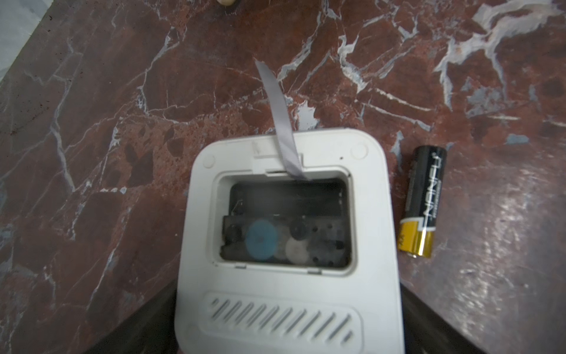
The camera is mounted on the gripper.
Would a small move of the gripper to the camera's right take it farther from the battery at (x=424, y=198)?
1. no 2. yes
1
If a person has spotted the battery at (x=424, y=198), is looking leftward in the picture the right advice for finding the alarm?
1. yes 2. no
1
